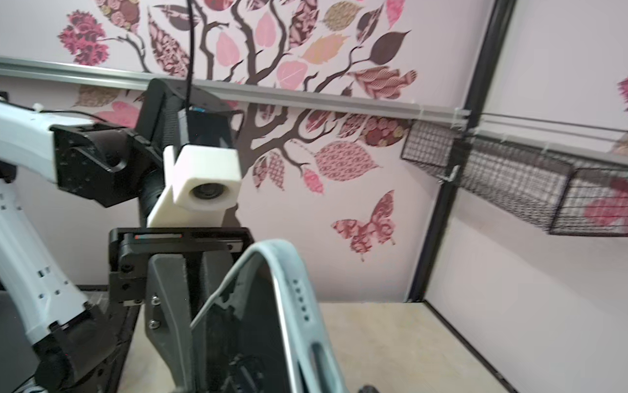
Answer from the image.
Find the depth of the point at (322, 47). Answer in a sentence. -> The point at (322, 47) has a depth from the camera of 705 millimetres.
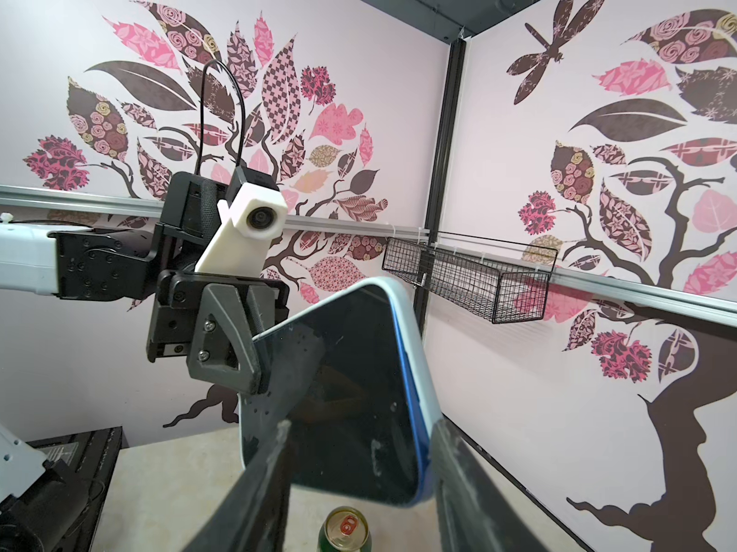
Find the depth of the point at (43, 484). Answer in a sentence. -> The point at (43, 484) has a depth from the camera of 336 millimetres.
